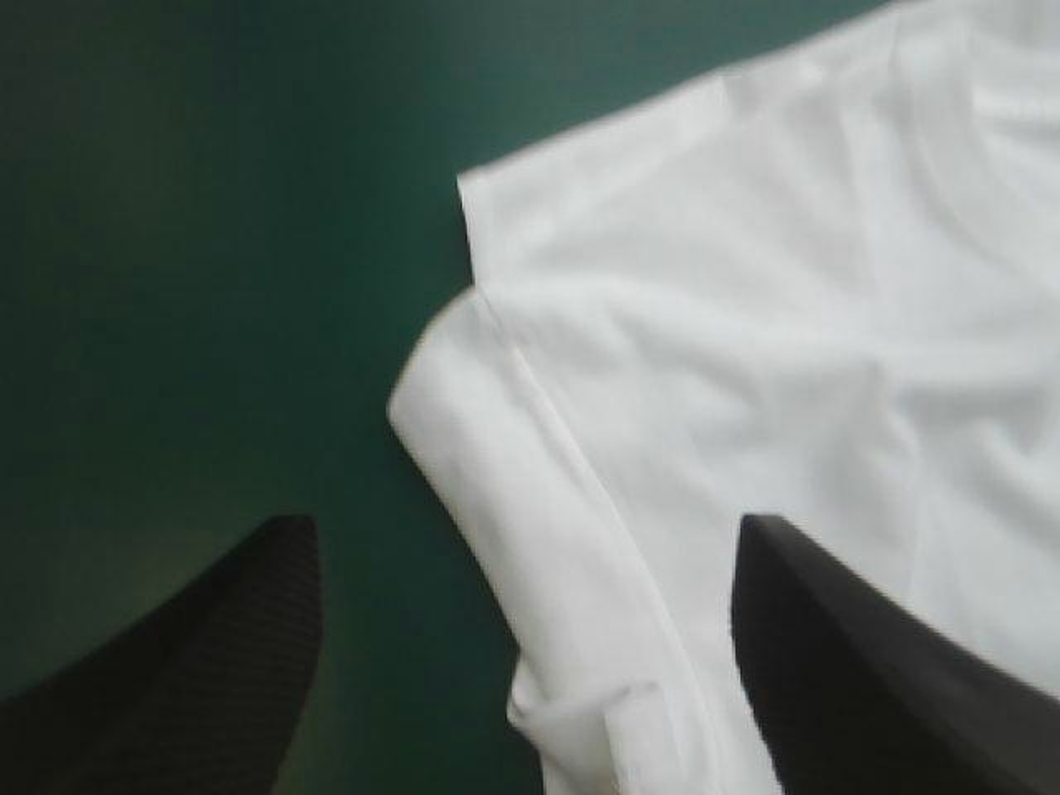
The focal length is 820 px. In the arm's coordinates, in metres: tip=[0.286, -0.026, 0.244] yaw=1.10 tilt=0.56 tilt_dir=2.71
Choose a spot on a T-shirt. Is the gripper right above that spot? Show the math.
T-shirt: pixel (756, 298)
Where the gripper would land: (543, 543)
Gap right in the picture ≈ 0.078 m
Gap up in the picture ≈ 0.083 m
Picture right, in the arm's axes = (cos(yaw), sin(yaw)) = (cos(1.10), sin(1.10)) = (0.454, 0.891)
Picture up, in the arm's axes = (-sin(yaw), cos(yaw)) = (-0.891, 0.454)
Move = gap right * picture right + gap up * picture up = 0.078 * (0.454, 0.891) + 0.083 * (-0.891, 0.454) = (-0.039, 0.107) m
Target = tip + move = (0.286, -0.026) + (-0.039, 0.107) = (0.247, 0.081) m
Distance to move = sqrt((-0.039)^2 + 0.107^2) = 0.114 m
Lined up (within 0.02 m)? 0.114 >= 0.02, so no
